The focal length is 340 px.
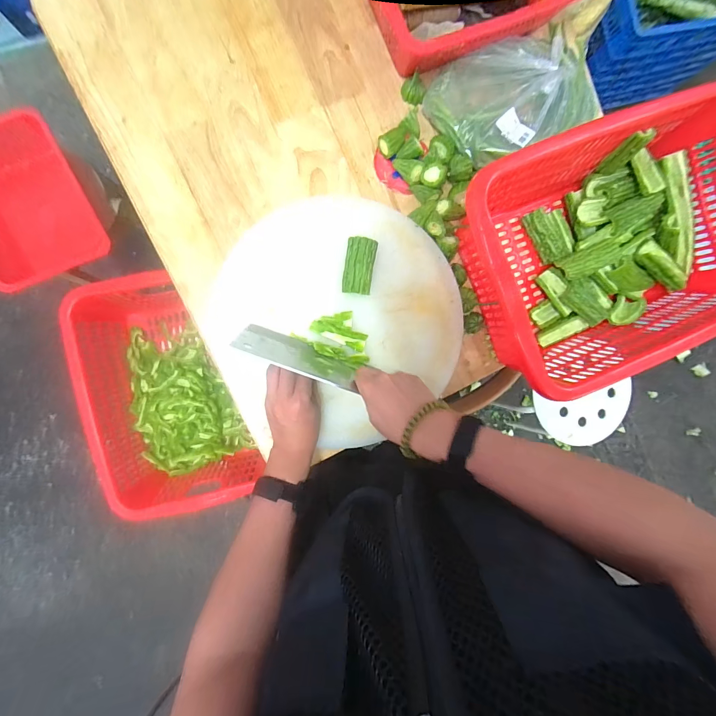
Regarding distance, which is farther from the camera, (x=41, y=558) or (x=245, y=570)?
(x=41, y=558)

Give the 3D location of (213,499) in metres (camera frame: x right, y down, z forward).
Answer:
(-0.287, 0.283, 0.684)

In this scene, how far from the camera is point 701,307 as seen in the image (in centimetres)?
54.3

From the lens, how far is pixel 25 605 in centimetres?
104.2

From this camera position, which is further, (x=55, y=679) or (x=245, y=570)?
(x=55, y=679)

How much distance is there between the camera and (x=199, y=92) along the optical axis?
50.3 cm

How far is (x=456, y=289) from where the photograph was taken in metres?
0.53

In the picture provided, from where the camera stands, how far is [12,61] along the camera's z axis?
102.6cm

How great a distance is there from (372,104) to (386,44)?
8.8cm

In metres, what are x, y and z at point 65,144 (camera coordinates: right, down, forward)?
(-0.939, -0.687, 1.110)

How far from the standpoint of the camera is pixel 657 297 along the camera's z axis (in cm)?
62.9

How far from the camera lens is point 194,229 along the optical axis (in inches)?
20.28

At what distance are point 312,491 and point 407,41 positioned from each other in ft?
2.10

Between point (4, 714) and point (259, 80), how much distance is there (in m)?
1.82

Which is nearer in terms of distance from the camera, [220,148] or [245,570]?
[245,570]

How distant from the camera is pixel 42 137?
66.9cm

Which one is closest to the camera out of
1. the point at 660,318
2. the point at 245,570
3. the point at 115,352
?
the point at 245,570

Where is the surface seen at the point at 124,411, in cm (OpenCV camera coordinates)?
(-48.2, 11.2, 71.2)

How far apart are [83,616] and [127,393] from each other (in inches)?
36.32

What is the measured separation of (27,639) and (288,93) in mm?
1624

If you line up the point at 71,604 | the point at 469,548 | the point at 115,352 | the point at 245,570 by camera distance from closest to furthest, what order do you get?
1. the point at 469,548
2. the point at 245,570
3. the point at 115,352
4. the point at 71,604

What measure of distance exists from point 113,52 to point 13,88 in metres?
0.95

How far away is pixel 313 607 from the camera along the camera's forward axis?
0.28 meters
